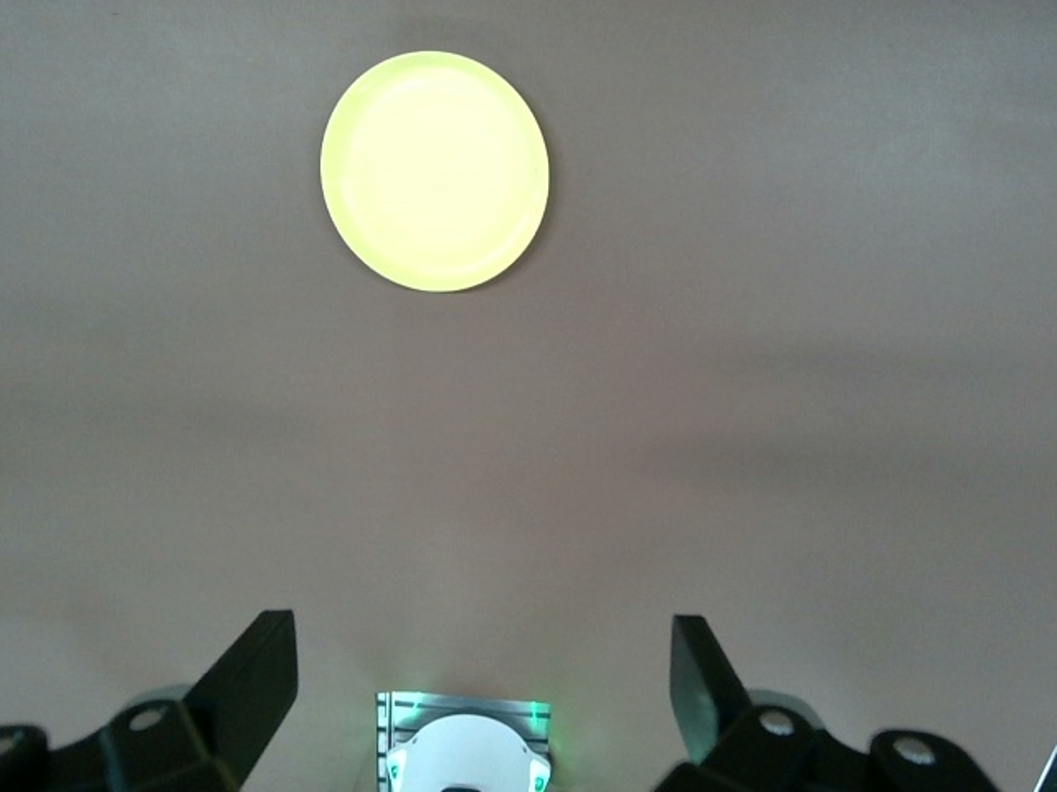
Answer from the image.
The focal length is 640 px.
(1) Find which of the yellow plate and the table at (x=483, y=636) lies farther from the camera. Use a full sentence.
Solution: Of the yellow plate and the table, the more distant from the viewpoint is the table.
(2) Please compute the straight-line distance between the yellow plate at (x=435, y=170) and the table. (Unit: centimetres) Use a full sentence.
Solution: The real-world distance between the yellow plate and the table is approximately 46.9 cm.
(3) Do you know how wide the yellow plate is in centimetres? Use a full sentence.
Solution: The width across the yellow plate works out to 18.5 cm.
